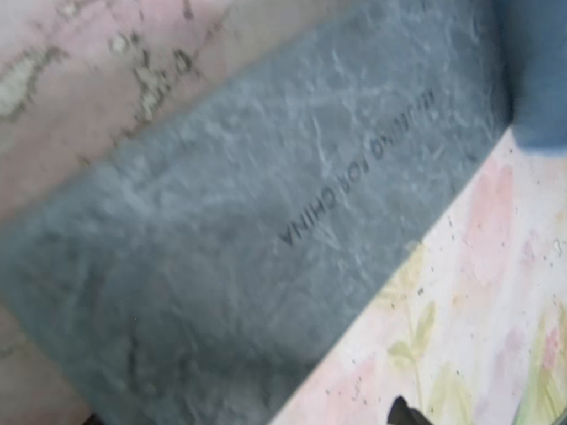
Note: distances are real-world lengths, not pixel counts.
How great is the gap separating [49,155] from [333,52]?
7.0cm

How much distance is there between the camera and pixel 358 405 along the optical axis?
15.6 cm

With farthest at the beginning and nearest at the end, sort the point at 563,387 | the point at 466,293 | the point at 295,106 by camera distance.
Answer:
the point at 563,387 > the point at 466,293 > the point at 295,106

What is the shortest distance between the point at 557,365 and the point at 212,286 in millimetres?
331

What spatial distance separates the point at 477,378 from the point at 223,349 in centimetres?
19.9

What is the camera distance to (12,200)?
78 mm

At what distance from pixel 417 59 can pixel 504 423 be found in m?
0.241

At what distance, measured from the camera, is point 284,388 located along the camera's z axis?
0.084 m

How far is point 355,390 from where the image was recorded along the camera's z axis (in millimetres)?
154

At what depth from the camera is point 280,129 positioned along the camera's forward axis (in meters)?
0.082

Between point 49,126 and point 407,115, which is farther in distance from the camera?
point 407,115

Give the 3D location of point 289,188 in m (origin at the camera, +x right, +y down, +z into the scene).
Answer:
(0.001, -0.005, 0.084)

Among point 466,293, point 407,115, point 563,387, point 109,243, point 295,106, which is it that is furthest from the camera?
point 563,387

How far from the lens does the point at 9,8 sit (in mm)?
76

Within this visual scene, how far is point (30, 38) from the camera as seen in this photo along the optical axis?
79mm

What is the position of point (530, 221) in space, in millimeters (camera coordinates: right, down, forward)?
(155, 6, 248)

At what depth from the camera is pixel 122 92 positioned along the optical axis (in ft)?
0.299

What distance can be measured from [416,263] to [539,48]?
0.088m

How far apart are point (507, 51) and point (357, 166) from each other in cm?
8.1

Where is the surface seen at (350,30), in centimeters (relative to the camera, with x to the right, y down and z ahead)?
(1.6, -4.2, 9.4)

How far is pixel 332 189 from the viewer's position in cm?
9.1

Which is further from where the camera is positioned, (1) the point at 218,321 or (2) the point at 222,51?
(2) the point at 222,51

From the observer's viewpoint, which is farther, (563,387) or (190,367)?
(563,387)
